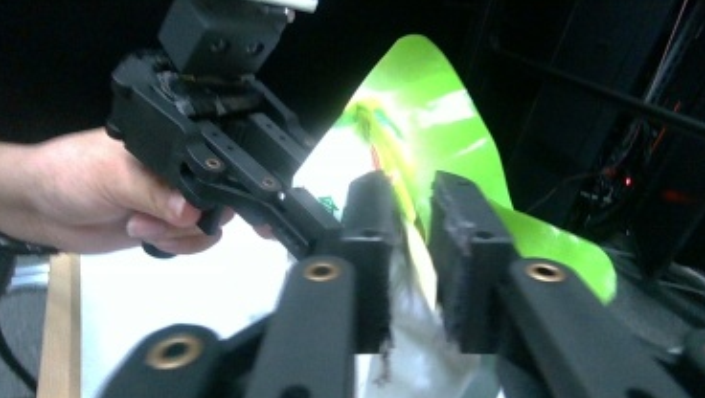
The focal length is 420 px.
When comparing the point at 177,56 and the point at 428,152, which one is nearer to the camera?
the point at 428,152

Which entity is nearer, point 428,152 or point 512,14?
point 428,152

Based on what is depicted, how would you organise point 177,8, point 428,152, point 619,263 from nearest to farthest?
point 428,152 < point 177,8 < point 619,263

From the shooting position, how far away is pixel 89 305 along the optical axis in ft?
1.375

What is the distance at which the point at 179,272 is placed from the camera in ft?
1.568

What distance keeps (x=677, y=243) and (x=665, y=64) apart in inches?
28.62

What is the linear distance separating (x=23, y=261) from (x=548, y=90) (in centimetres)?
184.0

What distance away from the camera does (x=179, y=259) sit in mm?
496

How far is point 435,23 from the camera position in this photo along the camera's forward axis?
1.413m

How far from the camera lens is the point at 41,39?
743 millimetres

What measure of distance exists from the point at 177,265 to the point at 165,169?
35.5 centimetres

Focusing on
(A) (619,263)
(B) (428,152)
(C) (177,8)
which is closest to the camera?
(B) (428,152)

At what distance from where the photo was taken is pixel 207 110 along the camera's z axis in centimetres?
18.3

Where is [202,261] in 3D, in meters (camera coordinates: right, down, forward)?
(-0.177, 0.074, 0.500)

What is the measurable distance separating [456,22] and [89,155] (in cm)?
148.0

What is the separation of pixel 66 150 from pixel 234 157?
0.103m

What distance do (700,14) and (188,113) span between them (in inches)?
82.17

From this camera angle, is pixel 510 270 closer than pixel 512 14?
Yes

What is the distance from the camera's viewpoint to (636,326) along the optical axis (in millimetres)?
1523

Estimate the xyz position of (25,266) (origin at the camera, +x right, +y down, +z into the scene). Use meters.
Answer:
(-1.017, 0.212, 1.330)

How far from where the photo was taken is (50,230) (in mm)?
224

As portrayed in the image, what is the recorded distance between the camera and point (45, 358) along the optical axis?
38.2 cm

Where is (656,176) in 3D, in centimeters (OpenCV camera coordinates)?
(141.1, -10.2, 187.0)
